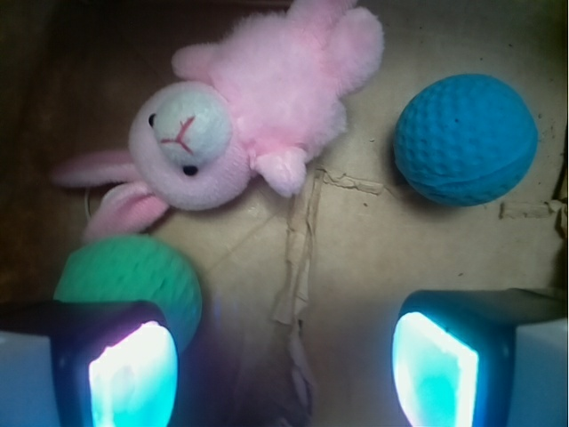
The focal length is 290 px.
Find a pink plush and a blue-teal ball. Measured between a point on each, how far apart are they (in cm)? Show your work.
Pink plush: at (255, 108), depth ≈ 7.6 cm
Blue-teal ball: at (467, 132), depth ≈ 7.4 cm
Gap across the image ≈ 5.6 cm
Depth gap = 7.6 − 7.4 = 0.2 cm
Distance = √(gap across the image² + depth gap²) = √(5.6² + 0.2²) = 5.6 cm
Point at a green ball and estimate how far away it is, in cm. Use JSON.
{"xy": [123, 262], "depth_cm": 8.0}
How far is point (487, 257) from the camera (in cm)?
10.8
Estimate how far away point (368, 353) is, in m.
0.11
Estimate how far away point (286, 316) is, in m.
0.10
